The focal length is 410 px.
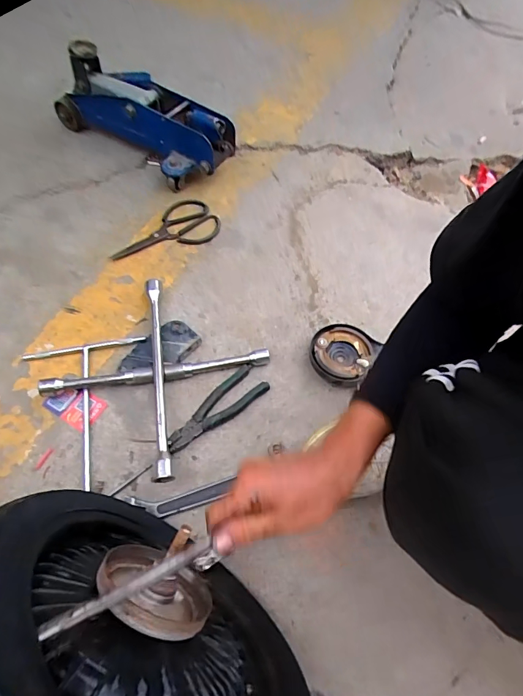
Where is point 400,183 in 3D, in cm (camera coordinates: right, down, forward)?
(33.0, -39.3, 97.9)

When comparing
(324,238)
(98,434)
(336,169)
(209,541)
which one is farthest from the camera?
(336,169)

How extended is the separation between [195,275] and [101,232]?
196 mm

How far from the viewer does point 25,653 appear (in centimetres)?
24.7

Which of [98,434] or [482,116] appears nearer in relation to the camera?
[98,434]

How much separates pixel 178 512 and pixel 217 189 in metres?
0.633

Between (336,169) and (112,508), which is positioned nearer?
(112,508)

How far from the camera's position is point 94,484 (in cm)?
57.9

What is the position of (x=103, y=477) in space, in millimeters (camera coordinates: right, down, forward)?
(-225, 185, 585)

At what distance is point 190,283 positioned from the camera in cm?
74.4

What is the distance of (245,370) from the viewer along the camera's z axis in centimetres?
66.4

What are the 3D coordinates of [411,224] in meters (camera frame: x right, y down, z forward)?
(0.320, -0.265, 0.880)

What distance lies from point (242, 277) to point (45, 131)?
0.532 m

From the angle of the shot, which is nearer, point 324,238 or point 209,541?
point 209,541

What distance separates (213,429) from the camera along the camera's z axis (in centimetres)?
62.2

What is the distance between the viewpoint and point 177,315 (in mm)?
715

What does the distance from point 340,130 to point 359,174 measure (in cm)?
15.2

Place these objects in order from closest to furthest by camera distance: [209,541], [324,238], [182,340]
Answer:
1. [209,541]
2. [182,340]
3. [324,238]

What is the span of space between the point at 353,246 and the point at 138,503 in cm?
60.3

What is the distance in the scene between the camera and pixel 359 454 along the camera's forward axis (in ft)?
1.141

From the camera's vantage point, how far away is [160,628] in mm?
315

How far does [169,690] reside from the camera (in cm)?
29.0

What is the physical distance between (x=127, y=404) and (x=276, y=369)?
241 millimetres
